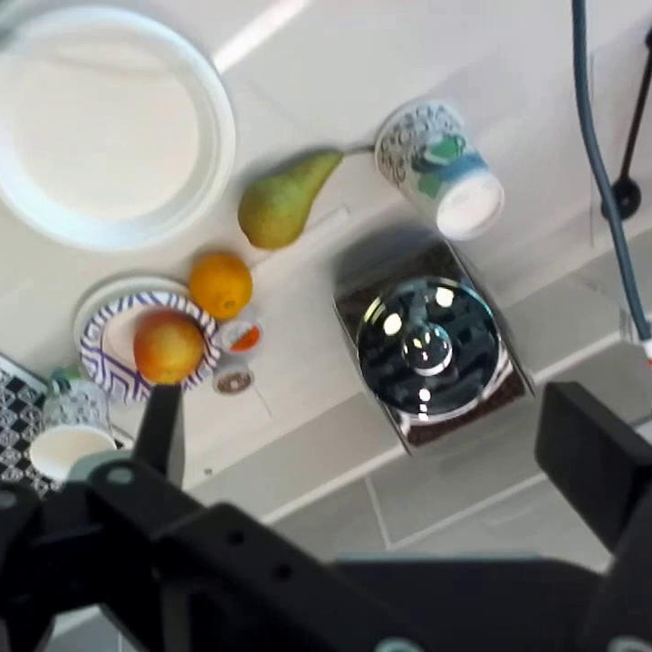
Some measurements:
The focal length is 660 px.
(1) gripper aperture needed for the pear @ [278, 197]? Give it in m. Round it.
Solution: About 0.05 meters across.
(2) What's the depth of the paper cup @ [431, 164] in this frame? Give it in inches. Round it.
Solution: 22 inches from the camera.
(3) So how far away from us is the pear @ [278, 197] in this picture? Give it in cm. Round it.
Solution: Depth: 61 centimeters.
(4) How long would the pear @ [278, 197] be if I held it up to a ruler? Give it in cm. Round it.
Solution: close to 9 centimeters
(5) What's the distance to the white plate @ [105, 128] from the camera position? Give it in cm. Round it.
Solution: 59 centimeters from the camera.
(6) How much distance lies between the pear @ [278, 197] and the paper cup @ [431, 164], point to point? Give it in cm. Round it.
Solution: About 14 centimeters, straight-line.
